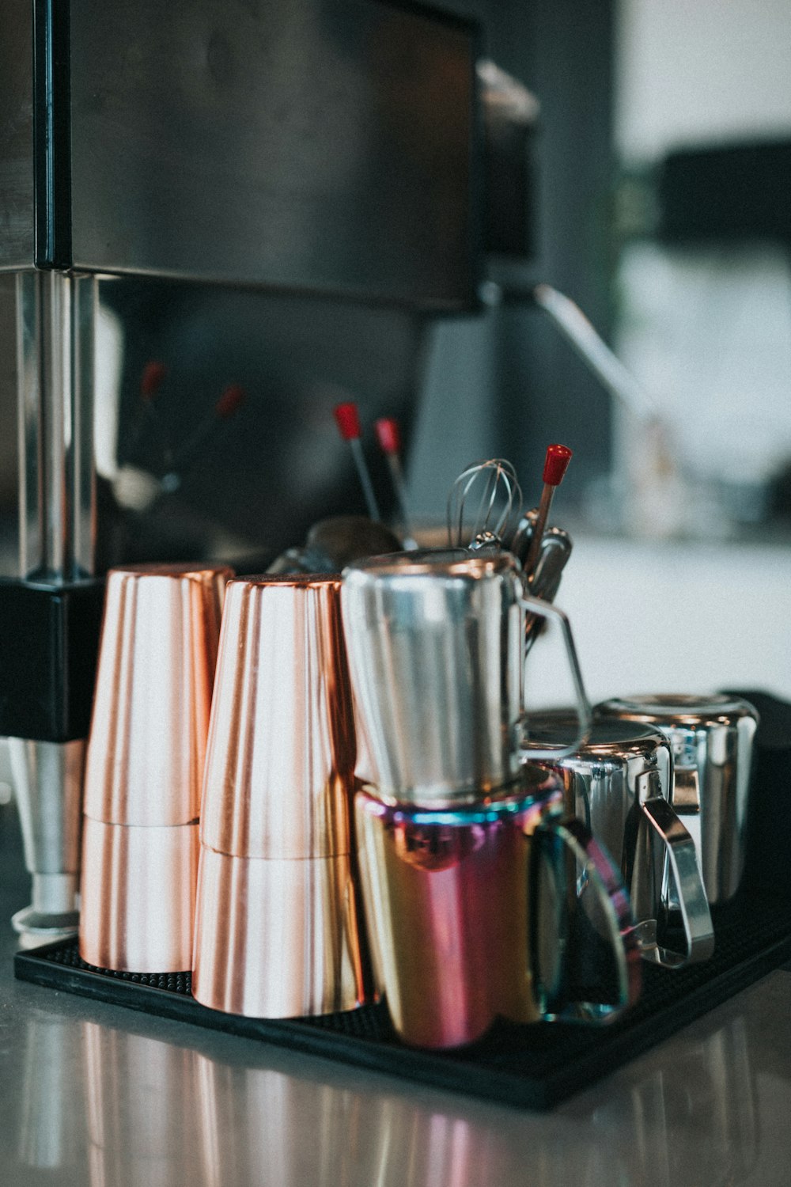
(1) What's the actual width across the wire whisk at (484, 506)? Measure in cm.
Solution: 3.4 cm
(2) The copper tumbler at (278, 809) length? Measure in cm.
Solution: 17.8 cm
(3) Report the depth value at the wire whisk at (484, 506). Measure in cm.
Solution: 93.0 cm
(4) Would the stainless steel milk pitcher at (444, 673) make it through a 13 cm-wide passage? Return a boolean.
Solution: true
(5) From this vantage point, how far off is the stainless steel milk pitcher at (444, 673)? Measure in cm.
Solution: 77.4 cm
